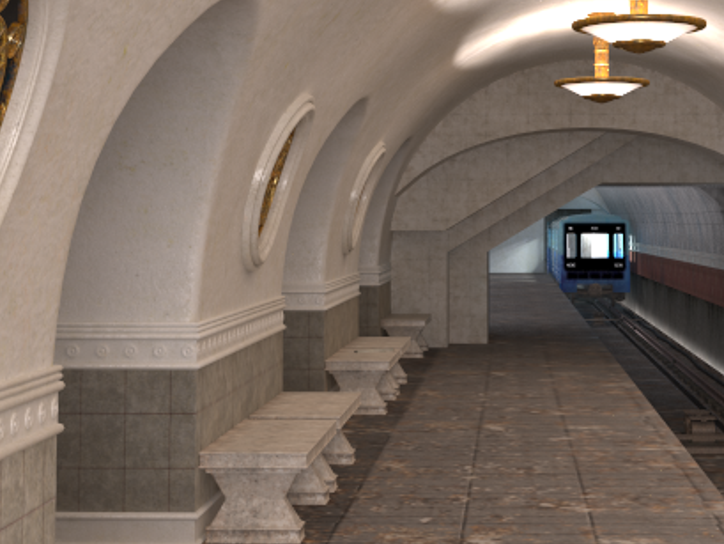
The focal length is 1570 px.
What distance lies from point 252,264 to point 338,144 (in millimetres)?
4196

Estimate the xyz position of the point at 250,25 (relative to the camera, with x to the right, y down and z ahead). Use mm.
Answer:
(-564, -1242, 7899)

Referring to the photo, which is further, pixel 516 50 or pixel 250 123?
pixel 516 50

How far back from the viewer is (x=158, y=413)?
8920 mm

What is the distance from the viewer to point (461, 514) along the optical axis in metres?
9.81

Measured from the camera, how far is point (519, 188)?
22806 mm

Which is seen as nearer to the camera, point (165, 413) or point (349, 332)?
point (165, 413)

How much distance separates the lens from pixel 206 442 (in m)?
9.21

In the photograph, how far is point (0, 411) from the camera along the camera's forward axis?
549cm

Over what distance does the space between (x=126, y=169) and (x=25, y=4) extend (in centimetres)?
407

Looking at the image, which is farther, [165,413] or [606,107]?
[606,107]

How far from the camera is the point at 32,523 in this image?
5943 millimetres

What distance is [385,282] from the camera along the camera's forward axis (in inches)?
854

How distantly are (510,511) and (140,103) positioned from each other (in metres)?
3.48

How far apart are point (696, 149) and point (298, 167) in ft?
37.4

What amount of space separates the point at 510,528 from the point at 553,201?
1460 cm

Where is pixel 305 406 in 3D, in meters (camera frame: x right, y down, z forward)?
(-0.39, 0.93, 11.17)

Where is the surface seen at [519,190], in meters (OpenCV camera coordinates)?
(2.30, -1.18, 22.81)

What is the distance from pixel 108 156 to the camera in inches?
344

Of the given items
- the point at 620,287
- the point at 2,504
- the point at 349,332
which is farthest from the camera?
the point at 620,287

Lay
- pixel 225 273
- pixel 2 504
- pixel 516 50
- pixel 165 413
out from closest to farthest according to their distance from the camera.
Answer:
pixel 2 504
pixel 165 413
pixel 225 273
pixel 516 50

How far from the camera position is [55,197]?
5.85 metres

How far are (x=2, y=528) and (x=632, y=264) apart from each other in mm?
44696
